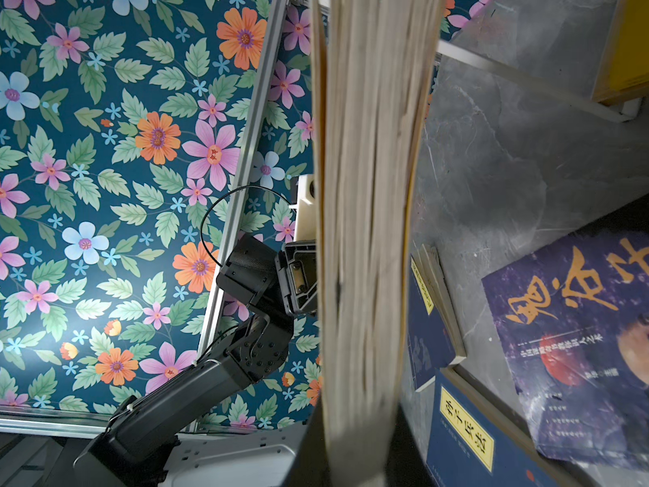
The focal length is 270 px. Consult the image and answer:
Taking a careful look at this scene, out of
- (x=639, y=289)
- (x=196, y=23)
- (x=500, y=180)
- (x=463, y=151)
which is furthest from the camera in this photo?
(x=196, y=23)

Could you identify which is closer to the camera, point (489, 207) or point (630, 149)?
point (630, 149)

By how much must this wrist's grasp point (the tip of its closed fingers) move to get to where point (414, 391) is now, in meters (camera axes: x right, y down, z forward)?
(0.141, 0.180, 0.349)

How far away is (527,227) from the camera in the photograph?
0.922 feet

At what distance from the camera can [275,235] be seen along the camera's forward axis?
2.363 ft

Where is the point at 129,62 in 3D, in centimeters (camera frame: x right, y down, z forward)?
(-41.8, -37.0, 63.8)

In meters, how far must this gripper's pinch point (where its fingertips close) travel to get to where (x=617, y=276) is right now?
0.214

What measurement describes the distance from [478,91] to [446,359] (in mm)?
402

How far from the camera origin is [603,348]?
0.579 ft

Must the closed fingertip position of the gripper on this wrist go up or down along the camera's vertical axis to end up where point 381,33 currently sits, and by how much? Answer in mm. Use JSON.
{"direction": "up", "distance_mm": 84}

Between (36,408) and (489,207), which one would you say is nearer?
(489,207)

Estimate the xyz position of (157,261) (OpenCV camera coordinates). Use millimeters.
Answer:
(-397, 39, 714)

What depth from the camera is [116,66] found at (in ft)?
2.097

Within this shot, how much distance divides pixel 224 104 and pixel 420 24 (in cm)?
70.7

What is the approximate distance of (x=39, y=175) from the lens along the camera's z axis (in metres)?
0.675

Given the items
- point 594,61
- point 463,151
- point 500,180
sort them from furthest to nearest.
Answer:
point 463,151 > point 500,180 > point 594,61

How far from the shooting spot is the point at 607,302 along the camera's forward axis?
0.579 ft

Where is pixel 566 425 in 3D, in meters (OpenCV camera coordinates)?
(0.187, 0.132, 0.196)

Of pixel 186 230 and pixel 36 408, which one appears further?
pixel 36 408

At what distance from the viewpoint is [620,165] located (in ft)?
0.652

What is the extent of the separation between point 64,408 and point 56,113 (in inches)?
25.72

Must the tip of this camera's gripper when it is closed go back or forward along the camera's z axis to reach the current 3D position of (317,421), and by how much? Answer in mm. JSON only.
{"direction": "back", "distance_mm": 19}

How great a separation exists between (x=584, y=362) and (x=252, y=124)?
66.4 centimetres

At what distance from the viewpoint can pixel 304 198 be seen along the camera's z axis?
0.310 m

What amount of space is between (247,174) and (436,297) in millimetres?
480

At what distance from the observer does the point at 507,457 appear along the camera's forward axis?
0.237m

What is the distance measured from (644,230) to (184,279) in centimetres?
79.6
